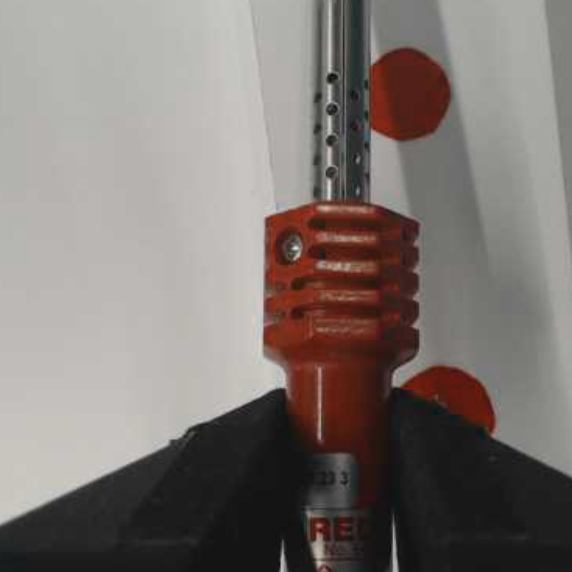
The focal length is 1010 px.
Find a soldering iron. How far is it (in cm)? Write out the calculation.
Pixel: (337, 301)
Opposite edges: (265, 353), (415, 353)
Apparent size = 415 - 265 = 150 px
Physical size ≈ 2.2 cm
Distance from the camera = focal length × physical size / apparent size = 1010 × 2.2 / 150 = 14.8 cm
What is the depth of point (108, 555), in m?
0.080
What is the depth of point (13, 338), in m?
0.214
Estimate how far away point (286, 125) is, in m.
0.201
